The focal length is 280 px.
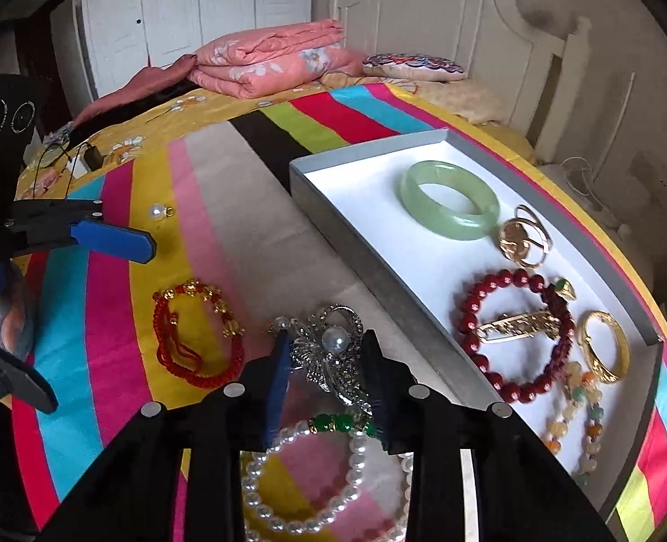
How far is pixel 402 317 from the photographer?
127 mm

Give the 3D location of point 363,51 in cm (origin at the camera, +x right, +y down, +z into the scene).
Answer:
(18.3, -126.6, 122.4)

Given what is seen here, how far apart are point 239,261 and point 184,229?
57 millimetres

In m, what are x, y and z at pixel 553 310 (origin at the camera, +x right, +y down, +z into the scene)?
(0.130, 0.023, 0.124)

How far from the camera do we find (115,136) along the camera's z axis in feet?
2.334

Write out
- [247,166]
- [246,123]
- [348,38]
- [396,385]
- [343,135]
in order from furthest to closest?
1. [348,38]
2. [246,123]
3. [343,135]
4. [247,166]
5. [396,385]

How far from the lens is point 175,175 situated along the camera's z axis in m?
0.222

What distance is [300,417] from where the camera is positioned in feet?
0.358

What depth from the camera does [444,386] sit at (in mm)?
118

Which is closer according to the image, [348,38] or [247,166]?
[247,166]

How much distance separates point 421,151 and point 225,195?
17.6 centimetres

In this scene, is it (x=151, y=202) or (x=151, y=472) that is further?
(x=151, y=202)

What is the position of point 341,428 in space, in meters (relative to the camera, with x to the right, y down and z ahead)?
(0.004, 0.065, 0.101)

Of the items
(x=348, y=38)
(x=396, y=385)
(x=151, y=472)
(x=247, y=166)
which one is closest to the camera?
(x=151, y=472)

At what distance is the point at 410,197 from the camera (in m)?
0.181

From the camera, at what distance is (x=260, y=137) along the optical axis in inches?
10.42

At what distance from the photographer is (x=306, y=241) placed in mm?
172

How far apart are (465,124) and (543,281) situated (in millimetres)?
299

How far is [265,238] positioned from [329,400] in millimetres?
106

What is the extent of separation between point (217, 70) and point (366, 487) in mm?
1259

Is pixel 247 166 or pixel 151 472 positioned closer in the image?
pixel 151 472

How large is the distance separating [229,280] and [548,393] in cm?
19.8

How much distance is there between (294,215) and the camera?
18.7cm
